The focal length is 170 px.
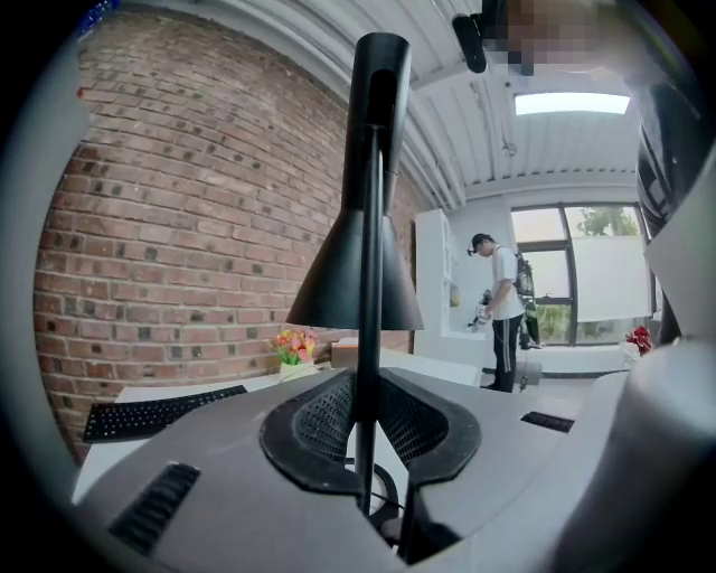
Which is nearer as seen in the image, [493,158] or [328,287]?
[328,287]

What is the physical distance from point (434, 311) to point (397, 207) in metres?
0.95

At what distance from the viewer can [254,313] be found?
1.790ft

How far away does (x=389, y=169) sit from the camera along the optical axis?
12.2 centimetres

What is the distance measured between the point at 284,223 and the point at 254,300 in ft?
1.08

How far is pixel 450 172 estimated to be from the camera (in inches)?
60.98

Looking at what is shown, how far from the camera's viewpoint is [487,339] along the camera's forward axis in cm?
189.2

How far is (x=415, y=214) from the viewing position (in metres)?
1.68

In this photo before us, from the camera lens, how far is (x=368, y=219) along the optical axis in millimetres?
104

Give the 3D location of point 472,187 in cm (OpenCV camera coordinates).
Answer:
(171.7, -150.9, 210.3)

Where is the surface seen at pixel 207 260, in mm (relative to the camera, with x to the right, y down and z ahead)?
(-484, -81, 426)

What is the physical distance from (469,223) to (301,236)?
249.7 cm

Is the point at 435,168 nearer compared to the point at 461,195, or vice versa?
the point at 435,168

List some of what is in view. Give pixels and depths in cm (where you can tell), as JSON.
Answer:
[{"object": "shade", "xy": [356, 279]}, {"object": "stem", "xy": [368, 336], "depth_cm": 9.8}, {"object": "person", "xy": [503, 309]}]

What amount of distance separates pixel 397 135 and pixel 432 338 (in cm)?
146.1

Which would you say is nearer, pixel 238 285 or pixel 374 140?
pixel 374 140

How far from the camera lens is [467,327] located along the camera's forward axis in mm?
1600

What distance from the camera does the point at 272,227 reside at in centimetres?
59.9
